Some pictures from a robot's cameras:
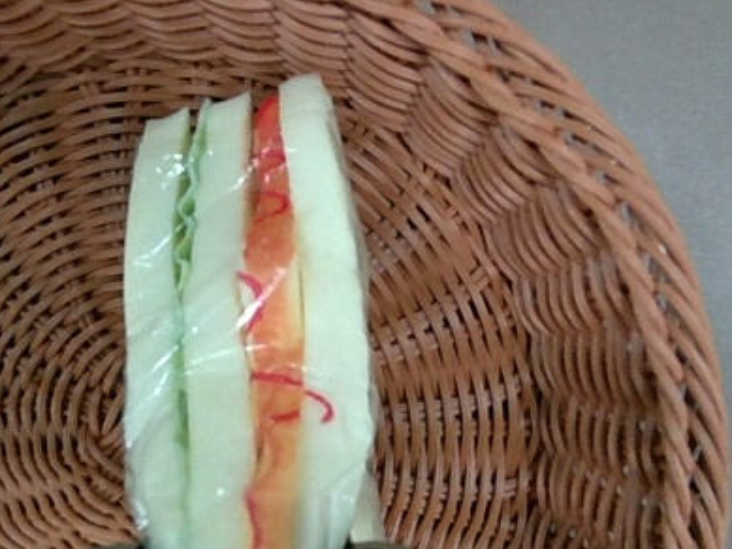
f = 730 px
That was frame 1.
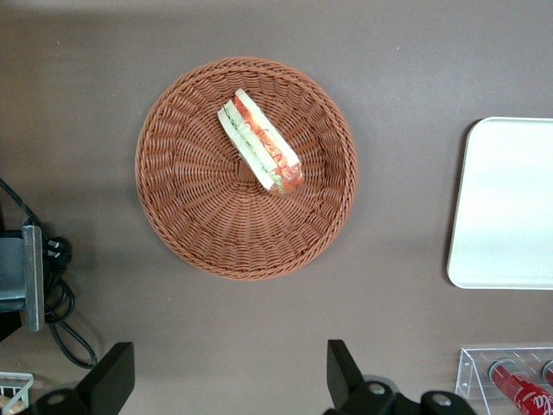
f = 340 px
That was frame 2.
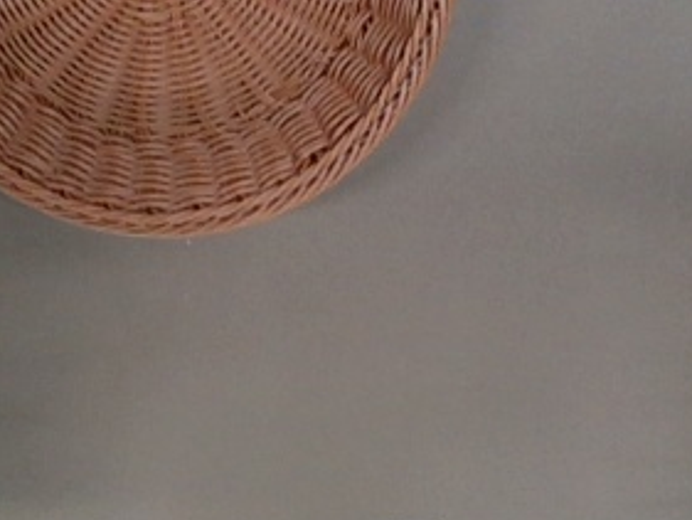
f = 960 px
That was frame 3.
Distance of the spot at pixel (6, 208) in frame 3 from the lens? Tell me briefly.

About 53.4 centimetres from the camera.

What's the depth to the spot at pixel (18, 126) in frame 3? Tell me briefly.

Roughly 48.6 centimetres from the viewpoint.

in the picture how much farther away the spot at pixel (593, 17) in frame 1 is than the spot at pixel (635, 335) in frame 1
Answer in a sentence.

The gap is 3.8 centimetres.

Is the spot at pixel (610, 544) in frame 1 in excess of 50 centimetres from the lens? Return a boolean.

false

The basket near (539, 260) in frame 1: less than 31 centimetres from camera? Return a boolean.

true

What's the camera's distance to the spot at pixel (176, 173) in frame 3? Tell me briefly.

Roughly 50.7 centimetres from the viewpoint.

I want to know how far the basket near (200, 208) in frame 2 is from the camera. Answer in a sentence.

I'd say 49.1 centimetres.

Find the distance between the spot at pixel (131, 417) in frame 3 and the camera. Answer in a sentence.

That's 59.5 centimetres.

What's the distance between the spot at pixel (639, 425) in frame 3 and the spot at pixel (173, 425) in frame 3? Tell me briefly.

28.7 centimetres or so.

